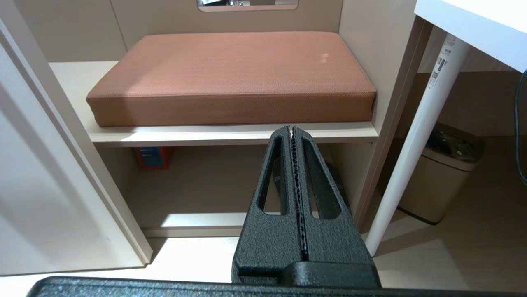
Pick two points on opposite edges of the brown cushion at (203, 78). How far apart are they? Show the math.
Physical size ≈ 67.2 cm
Opposite edges: (99, 81), (365, 75)
Apparent size = √((365 − 99)² + (81 − 75)²) = 266 px
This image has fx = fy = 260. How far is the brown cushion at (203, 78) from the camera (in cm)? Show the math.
Distance from the camera = focal length × physical size ÷ apparent size = 260 × 67.2 ÷ 266 = 65.7 cm
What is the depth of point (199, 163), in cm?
107.3
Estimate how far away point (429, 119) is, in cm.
49.1
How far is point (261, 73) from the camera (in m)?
0.670
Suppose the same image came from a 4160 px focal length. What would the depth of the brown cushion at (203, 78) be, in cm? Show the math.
Distance from the camera = focal length × physical size ÷ apparent size = 4160 × 67.2 ÷ 266 = 1050.9 cm
